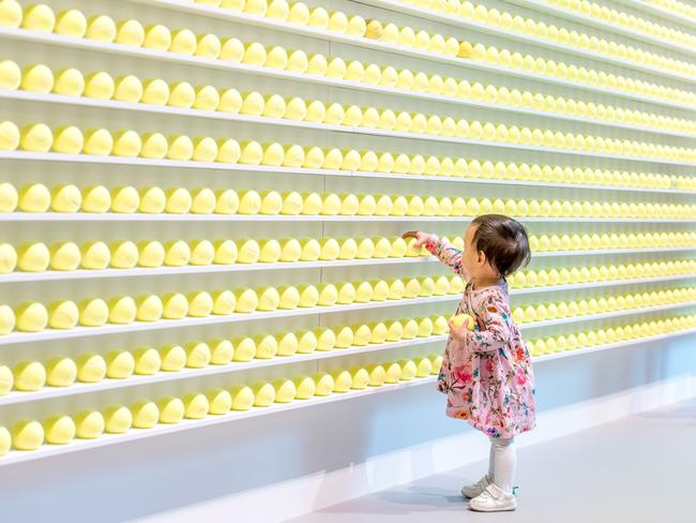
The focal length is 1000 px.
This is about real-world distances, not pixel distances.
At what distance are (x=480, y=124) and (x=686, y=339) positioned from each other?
132 inches

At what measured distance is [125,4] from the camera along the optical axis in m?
3.68

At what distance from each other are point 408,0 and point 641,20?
7.97ft

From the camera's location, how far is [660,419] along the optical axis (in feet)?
22.1

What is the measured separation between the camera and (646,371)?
711 cm

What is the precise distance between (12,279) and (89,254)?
1.05 feet

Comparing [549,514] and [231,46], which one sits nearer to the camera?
[231,46]

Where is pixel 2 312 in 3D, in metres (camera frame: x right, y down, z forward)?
(-1.10, 0.16, 3.19)

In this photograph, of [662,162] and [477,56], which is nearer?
[477,56]

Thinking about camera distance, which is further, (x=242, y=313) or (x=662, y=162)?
(x=662, y=162)

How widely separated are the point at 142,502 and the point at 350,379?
116 centimetres

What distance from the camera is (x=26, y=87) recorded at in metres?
3.23

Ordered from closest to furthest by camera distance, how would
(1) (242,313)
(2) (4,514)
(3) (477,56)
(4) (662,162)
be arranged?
(2) (4,514), (1) (242,313), (3) (477,56), (4) (662,162)

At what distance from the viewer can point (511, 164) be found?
5.41m

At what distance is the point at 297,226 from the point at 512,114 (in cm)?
173

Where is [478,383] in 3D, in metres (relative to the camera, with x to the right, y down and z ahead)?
(0.59, 0.56, 4.57)

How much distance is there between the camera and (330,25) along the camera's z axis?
431cm

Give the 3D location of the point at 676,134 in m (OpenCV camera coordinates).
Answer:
(2.27, -0.88, 6.93)

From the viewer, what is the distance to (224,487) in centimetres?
413

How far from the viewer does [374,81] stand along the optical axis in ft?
14.8

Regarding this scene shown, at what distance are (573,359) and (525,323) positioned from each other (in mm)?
805

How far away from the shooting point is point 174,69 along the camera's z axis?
151 inches

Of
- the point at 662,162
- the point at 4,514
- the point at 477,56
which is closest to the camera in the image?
the point at 4,514
